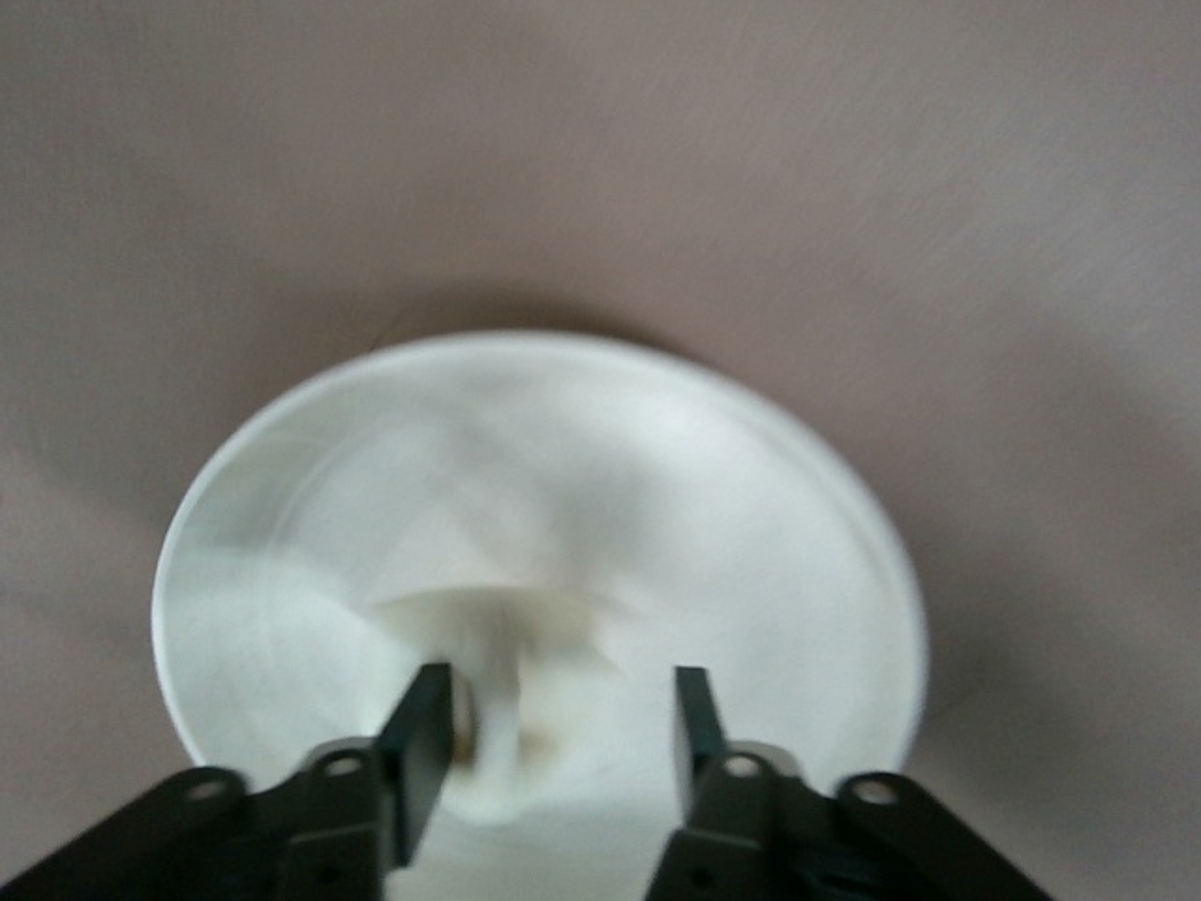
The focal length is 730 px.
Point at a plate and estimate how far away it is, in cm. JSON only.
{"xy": [751, 507], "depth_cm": 18.6}
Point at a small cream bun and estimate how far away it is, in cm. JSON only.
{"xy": [505, 691], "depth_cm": 18.5}
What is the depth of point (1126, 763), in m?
0.222
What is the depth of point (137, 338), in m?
0.177
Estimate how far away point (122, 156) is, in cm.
16.0
